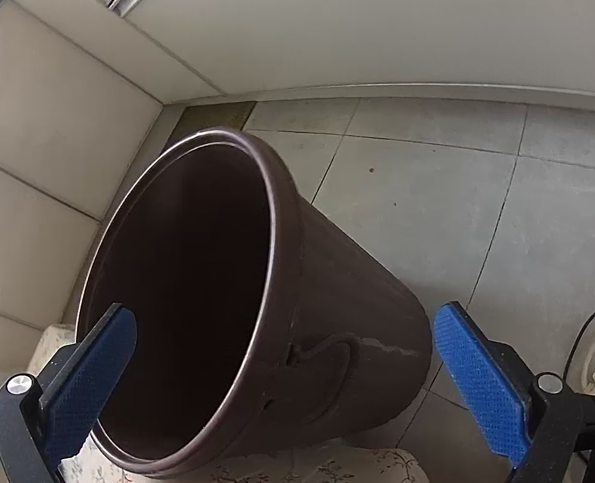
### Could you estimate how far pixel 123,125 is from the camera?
38.0 inches.

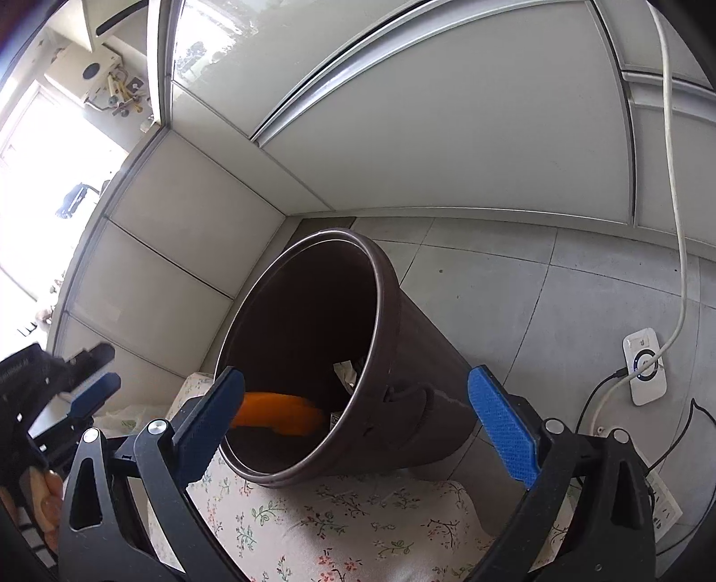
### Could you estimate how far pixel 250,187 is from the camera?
38.1 inches.

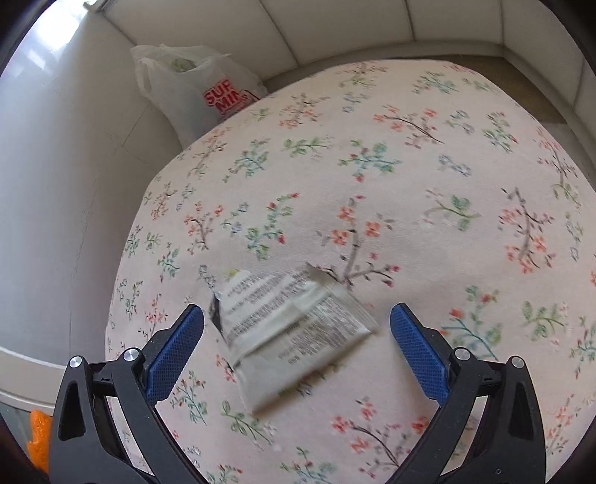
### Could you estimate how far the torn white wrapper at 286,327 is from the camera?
4.5 inches.

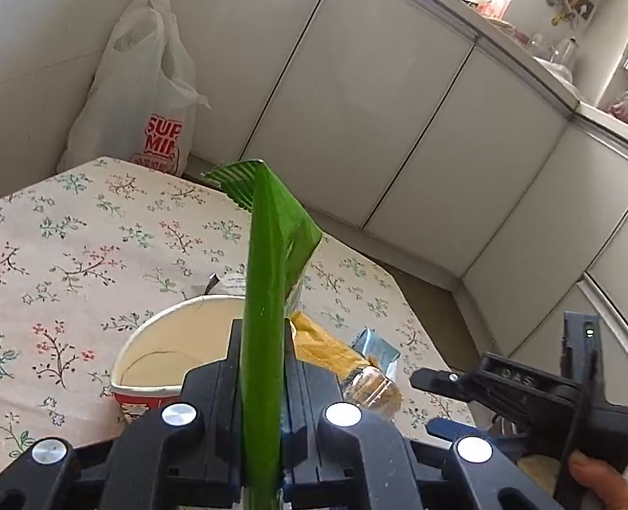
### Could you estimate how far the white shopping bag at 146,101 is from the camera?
31.2 inches.

